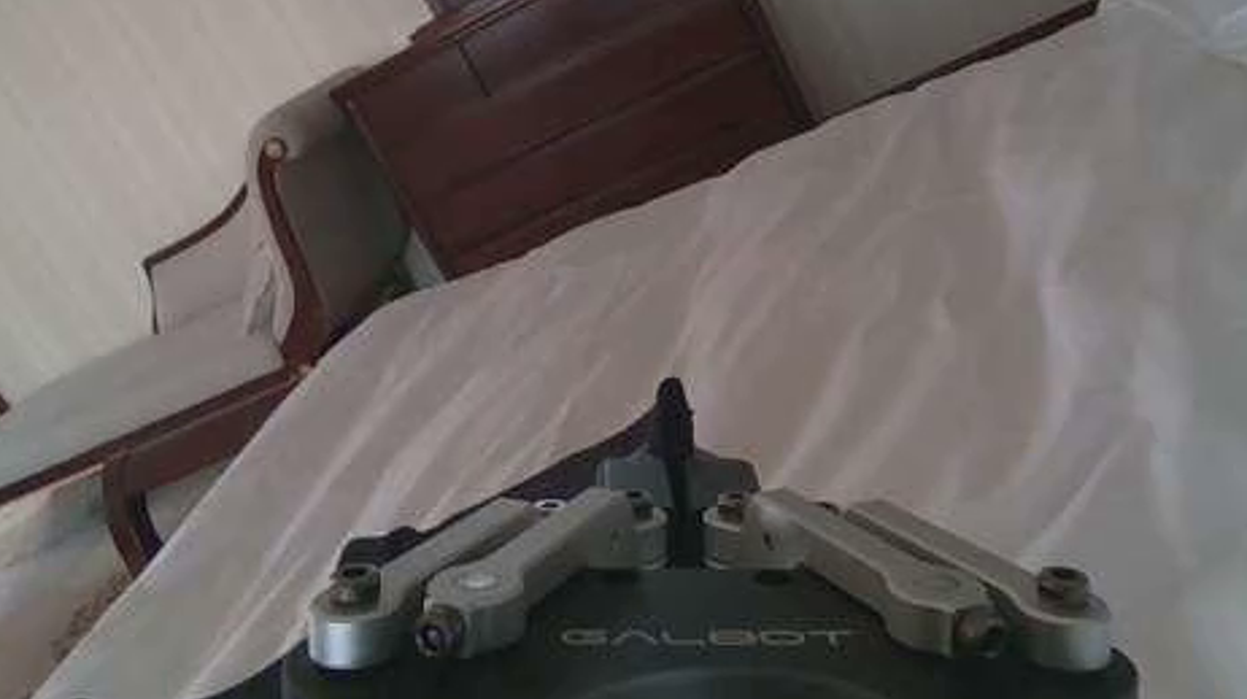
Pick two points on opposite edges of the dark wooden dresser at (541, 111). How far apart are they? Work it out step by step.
Actual span ≈ 112.5 cm
Opposite edges: (397, 187), (756, 1)
Span in pixels = √((756 - 397)² + (187 - 1)²) = 404 px
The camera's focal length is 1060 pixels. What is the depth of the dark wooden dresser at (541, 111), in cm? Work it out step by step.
Depth = focal length · actual span / span in pixels = 1060 · 112.5 / 404 = 295.2 cm
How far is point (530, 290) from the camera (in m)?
1.21
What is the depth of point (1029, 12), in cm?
309.0
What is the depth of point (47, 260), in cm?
383.7
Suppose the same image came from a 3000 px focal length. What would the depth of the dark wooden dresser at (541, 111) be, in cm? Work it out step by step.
Depth = focal length · actual span / span in pixels = 3000 · 112.5 / 404 = 835.4 cm
